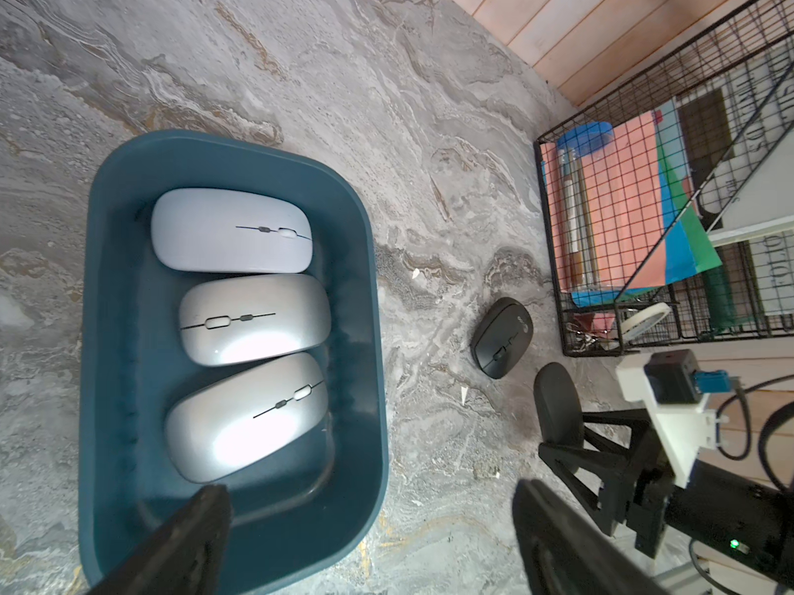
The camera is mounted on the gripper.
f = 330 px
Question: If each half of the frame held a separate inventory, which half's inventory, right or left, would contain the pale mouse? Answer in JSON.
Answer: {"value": "left"}

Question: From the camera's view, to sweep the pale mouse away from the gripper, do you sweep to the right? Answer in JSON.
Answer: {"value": "no"}

